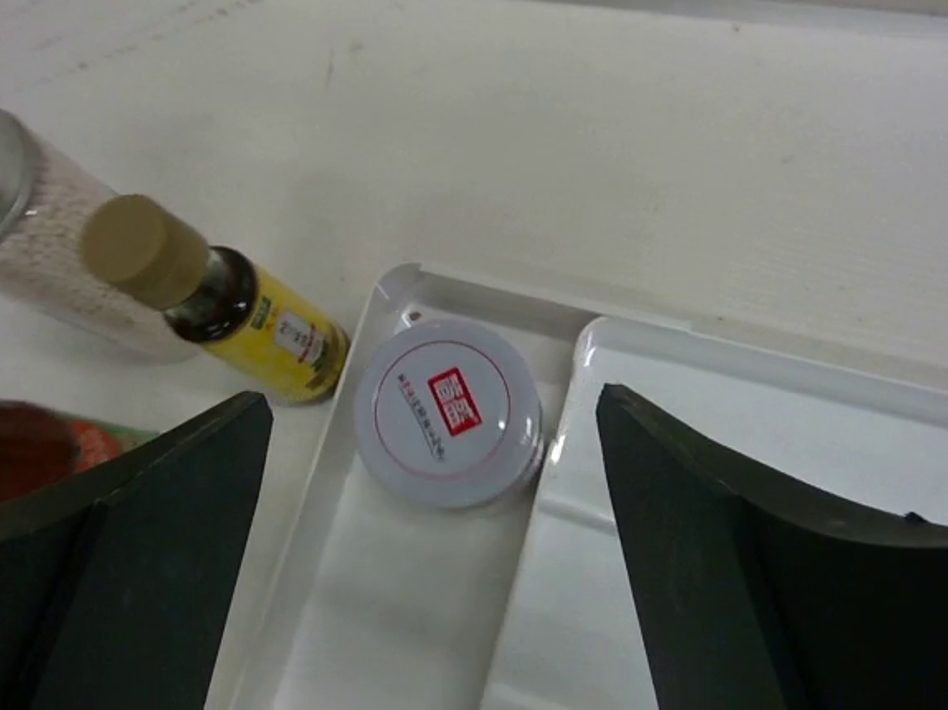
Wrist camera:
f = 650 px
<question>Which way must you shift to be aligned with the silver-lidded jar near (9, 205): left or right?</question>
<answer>Left</answer>
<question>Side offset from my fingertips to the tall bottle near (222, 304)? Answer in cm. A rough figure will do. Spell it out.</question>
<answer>Left: seven centimetres</answer>
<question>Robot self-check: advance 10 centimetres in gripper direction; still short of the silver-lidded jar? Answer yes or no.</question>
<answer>No</answer>
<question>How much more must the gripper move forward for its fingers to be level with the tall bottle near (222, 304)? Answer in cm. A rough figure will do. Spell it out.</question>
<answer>Six centimetres</answer>
